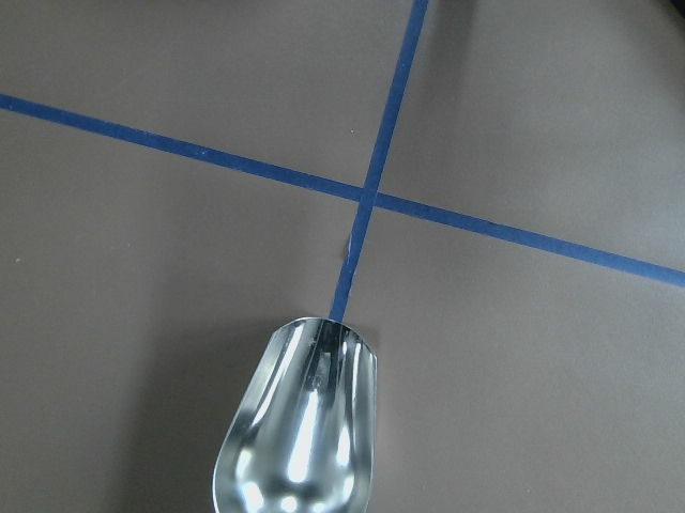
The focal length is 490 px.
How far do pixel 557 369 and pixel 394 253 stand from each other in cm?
13.8

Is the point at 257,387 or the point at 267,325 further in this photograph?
the point at 267,325

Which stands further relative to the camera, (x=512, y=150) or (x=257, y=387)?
(x=512, y=150)

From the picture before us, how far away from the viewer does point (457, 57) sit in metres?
0.343

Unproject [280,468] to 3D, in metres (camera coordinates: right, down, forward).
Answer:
(-0.040, 0.136, 0.314)

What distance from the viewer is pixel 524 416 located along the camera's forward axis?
34.3cm

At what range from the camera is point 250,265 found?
0.343m

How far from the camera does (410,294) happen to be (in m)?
0.343

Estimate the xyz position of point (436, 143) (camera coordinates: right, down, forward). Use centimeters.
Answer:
(6.4, -7.7, 34.3)

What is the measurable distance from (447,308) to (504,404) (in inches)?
3.05

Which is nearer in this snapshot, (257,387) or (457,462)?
(257,387)

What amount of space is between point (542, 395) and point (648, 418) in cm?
7.6

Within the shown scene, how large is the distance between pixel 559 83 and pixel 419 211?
132 mm

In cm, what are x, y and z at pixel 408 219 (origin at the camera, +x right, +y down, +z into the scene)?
(4.5, -2.4, 34.3)

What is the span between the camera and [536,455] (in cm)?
34.3

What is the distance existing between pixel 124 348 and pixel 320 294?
141 millimetres

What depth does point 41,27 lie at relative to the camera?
0.343 metres

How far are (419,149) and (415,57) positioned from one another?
0.064 meters

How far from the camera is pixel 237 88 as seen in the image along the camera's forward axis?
34.3cm

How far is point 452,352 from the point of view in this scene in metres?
0.343

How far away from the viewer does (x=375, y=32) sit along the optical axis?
34.3 cm
